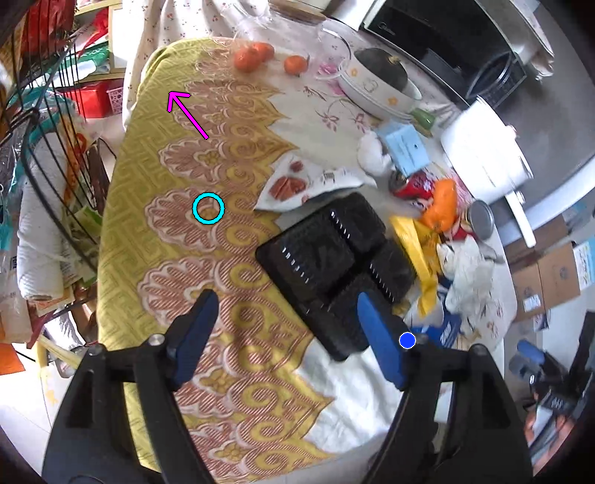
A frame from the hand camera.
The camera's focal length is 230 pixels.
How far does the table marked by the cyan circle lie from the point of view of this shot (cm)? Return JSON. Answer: {"value_cm": 17.1}
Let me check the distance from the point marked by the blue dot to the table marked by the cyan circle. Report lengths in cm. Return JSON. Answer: {"value_cm": 15.8}
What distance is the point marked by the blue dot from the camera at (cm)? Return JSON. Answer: {"value_cm": 6.9}
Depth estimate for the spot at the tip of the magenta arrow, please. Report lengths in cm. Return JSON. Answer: {"value_cm": 20.5}
